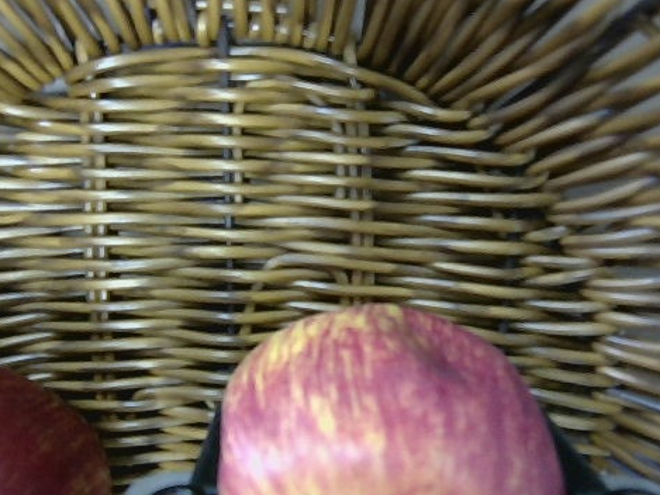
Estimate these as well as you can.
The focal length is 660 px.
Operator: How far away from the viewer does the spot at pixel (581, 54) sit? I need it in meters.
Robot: 0.136 meters
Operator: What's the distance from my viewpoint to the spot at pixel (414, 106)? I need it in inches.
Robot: 6.4 inches
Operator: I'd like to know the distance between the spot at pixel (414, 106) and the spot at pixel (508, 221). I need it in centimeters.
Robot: 3.8 centimeters
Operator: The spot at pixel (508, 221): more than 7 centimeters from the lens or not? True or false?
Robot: true
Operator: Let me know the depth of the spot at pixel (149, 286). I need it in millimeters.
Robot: 173 millimeters
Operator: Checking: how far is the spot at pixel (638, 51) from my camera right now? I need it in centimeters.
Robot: 12.7 centimeters
